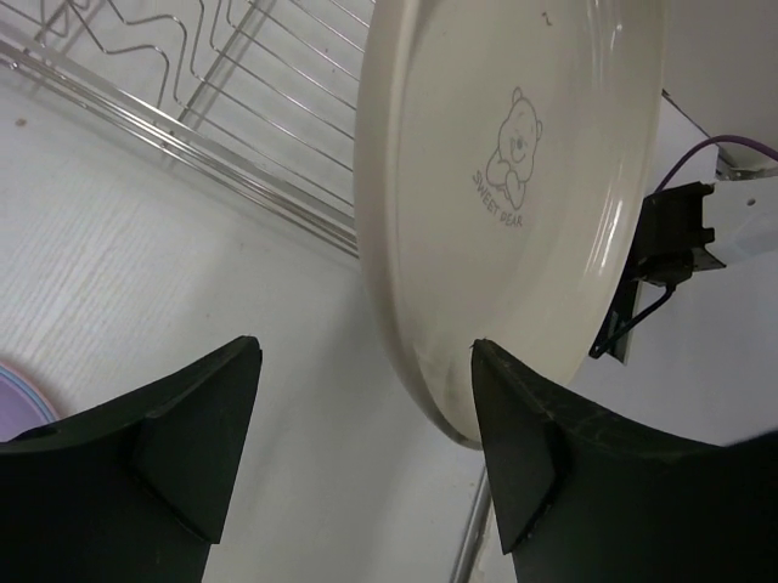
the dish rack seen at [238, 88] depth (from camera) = 0.423 m
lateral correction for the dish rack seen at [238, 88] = 0.123 m left
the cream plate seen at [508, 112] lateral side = right
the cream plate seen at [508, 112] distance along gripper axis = 0.075 m
